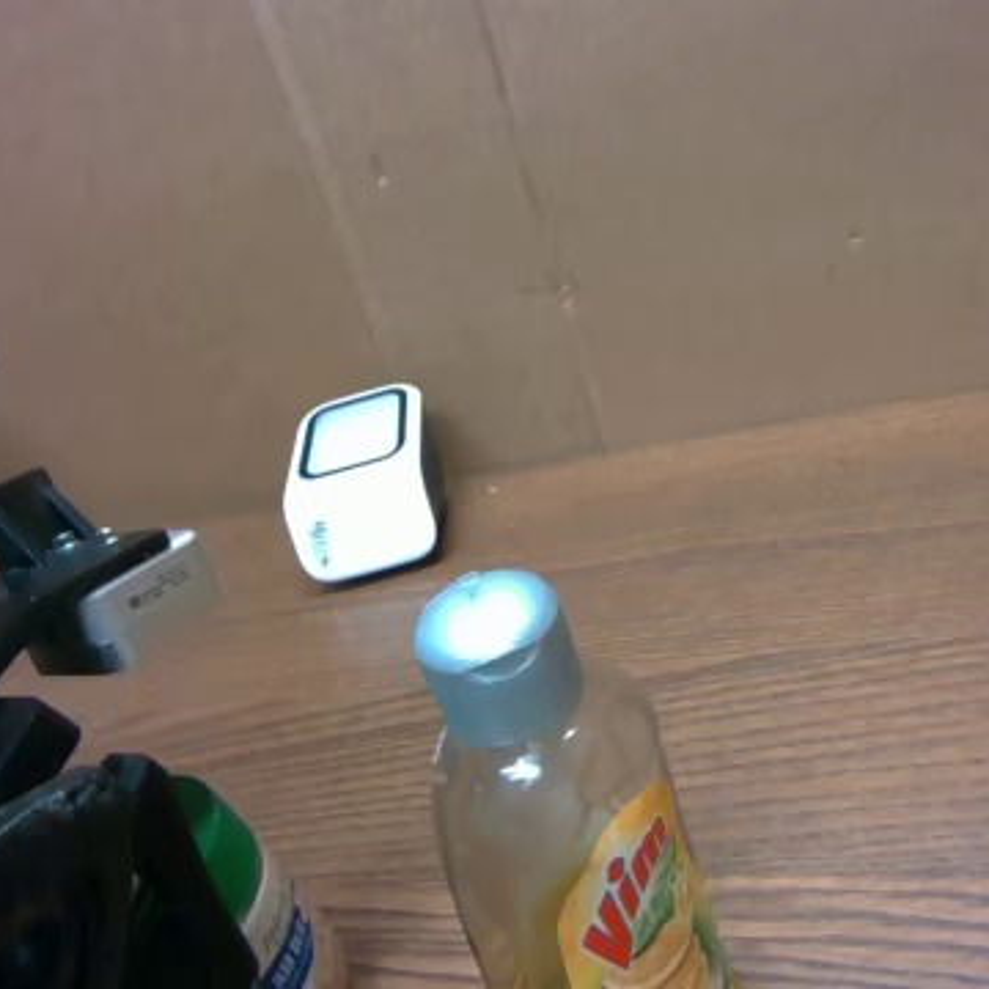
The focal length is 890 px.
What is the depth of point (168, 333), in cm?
68.5
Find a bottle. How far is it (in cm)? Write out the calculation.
Location: (561, 833)
Edges: (438, 829), (664, 761)
Size in pixels = sqrt((664 - 438)^2 + (829 - 761)^2) = 236 px
Physical size: about 5.2 cm
Distance = focal length * physical size / size in pixels = 890 * 5.2 / 236 = 19.6 cm
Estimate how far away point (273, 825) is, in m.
0.387
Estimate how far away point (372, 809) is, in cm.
37.9
